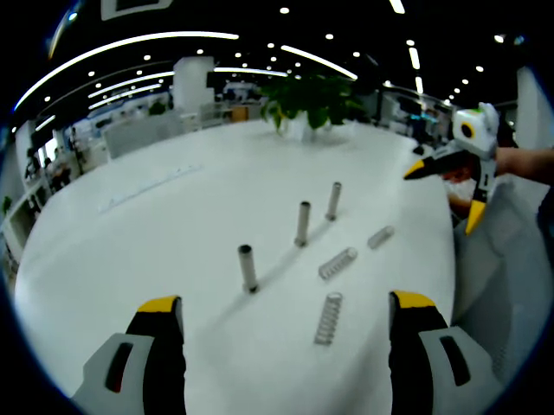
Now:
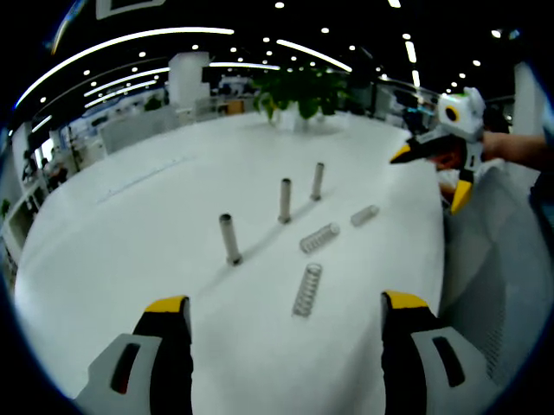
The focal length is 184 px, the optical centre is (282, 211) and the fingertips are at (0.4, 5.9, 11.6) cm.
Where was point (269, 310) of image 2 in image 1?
[290, 341]
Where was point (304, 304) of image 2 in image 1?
[326, 334]
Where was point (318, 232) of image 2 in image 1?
[336, 257]
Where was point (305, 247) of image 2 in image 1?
[324, 274]
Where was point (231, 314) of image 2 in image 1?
[251, 344]
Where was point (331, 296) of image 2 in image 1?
[351, 324]
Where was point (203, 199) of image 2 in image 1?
[213, 216]
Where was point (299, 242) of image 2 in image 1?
[318, 268]
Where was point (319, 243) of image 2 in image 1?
[338, 268]
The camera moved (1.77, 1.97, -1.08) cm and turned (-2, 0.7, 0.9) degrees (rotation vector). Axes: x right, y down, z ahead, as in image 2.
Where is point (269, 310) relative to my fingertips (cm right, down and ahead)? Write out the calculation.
In image 1: (290, 341)
Lens distortion: too large to triangulate
Depth by eye: about 14.2 cm
Right of the camera: about -1.1 cm
Down from the camera: about 8.5 cm
From the fingertips = (right, down, depth) - fingertips = (-1.1, 8.5, 14.2) - (0.4, 5.9, 11.6) = (-1.5, 2.6, 2.6) cm
Between the fingers? no
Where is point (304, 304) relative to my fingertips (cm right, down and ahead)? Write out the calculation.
In image 1: (326, 334)
Lens distortion: too large to triangulate
Depth by eye: about 14.7 cm
Right of the camera: about 2.0 cm
Down from the camera: about 8.2 cm
From the fingertips = (right, down, depth) - fingertips = (2.0, 8.2, 14.7) - (0.4, 5.9, 11.6) = (1.6, 2.3, 3.1) cm
Between the fingers? no
